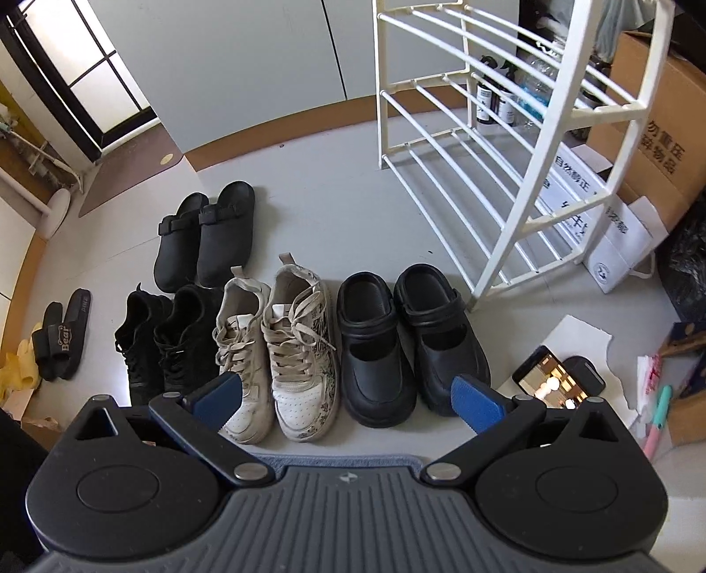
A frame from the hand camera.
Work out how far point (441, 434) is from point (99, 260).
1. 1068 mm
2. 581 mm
1. 1068 mm
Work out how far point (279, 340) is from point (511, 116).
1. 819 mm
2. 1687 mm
1. 819 mm
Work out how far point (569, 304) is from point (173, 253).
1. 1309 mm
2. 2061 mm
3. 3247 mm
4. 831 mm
4. 831 mm
